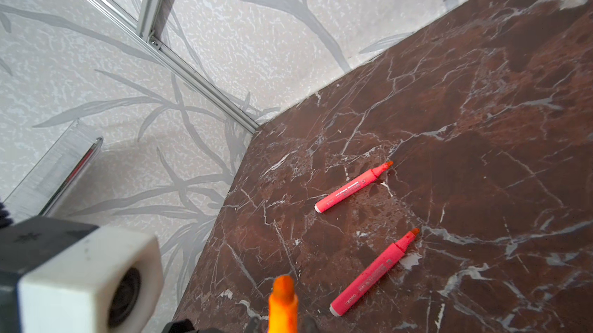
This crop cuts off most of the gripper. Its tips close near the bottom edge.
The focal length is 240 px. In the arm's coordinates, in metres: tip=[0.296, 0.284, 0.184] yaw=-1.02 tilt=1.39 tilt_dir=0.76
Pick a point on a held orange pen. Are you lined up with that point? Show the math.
Held orange pen: at (281, 330)
Going straight down, the gripper lands at: (275, 328)
Error right in the picture: about 0.019 m
Error up in the picture: about -0.009 m
Picture right, in the arm's axes = (cos(yaw), sin(yaw)) = (cos(-1.02), sin(-1.02)) = (0.523, -0.852)
Picture up, in the arm's axes = (-sin(yaw), cos(yaw)) = (0.852, 0.523)
Move = error right * picture right + error up * picture up = 0.019 * (0.523, -0.852) + (-0.009) * (0.852, 0.523) = (0.002, -0.021) m
New position = tip + move = (0.296, 0.284) + (0.002, -0.021) = (0.298, 0.263) m
Length of the move = sqrt(0.002^2 + (-0.021)^2) = 0.021 m
Lined up (within 0.02 m)? 0.021 >= 0.02, so no
